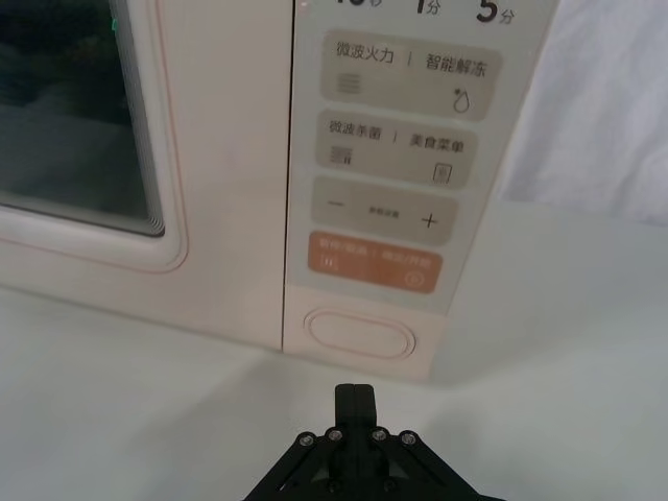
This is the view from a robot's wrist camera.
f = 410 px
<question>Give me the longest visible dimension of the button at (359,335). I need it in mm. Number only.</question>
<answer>56</answer>
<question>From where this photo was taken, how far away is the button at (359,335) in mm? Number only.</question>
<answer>211</answer>
